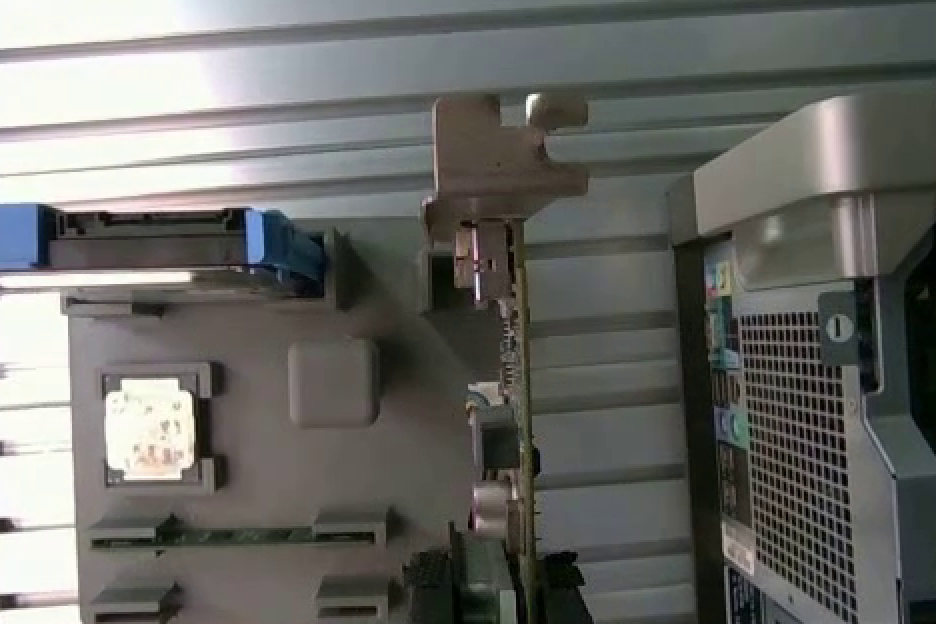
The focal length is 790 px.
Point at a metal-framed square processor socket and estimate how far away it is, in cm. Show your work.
Pixel: (153, 405)
Edges: (157, 366), (160, 494)
Size in the image = √((160 − 157)² + (494 − 366)²) = 128 px
Real size ≈ 6.3 cm
Distance from the camera = focal length × real size / size in the image = 790 × 6.3 / 128 = 38.9 cm
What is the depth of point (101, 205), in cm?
40.5
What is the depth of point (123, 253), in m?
0.249
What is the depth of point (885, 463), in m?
0.245
